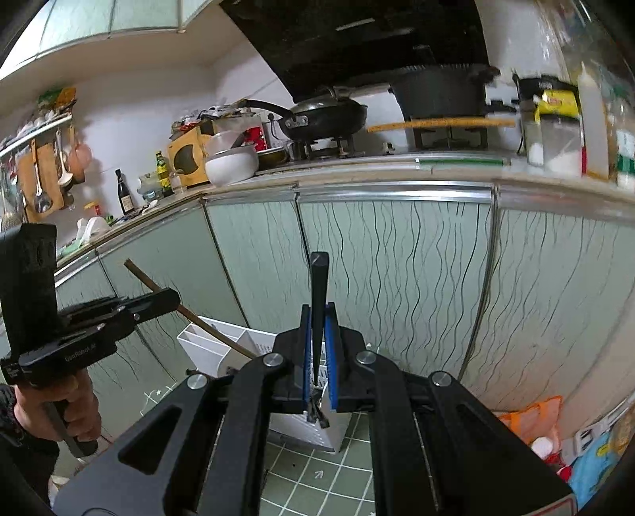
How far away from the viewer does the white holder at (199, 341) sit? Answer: Approximately 11.8 in.
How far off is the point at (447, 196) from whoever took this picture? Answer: The camera is 15.2 in from the point at (447, 196).
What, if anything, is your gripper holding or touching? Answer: Your gripper seems to be holding the white slatted utensil caddy between its jaws.
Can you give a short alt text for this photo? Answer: A wide-angle view from a gripper in a home kitchen, with pans on the stove and pale green cabinets below the counter.
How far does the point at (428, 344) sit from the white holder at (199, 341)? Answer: That's roughly 21.2 in.
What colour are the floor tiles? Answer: Green with pale grout lines
